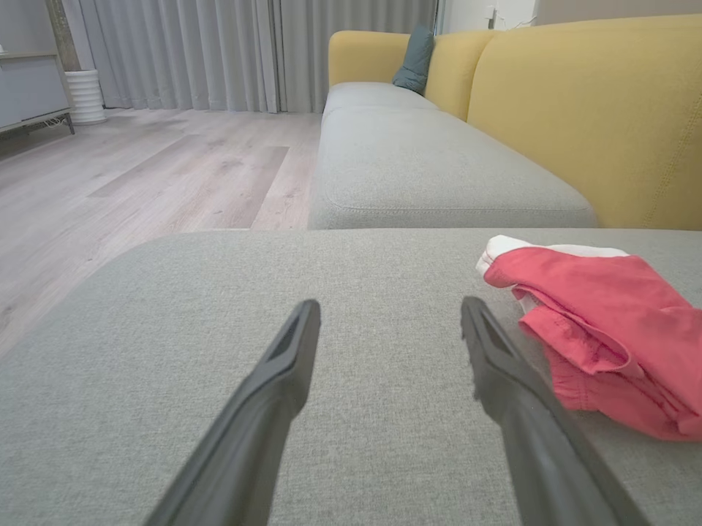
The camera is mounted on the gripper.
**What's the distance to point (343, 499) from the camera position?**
Around 7.1 in

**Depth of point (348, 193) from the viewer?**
Around 26.3 in

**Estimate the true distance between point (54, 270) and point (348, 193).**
Around 37.5 in

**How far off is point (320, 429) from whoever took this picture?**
Around 8.4 in

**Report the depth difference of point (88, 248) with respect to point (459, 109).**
Around -16.9 in

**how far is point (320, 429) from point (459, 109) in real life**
Around 67.7 in

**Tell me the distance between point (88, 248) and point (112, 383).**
Around 46.1 in

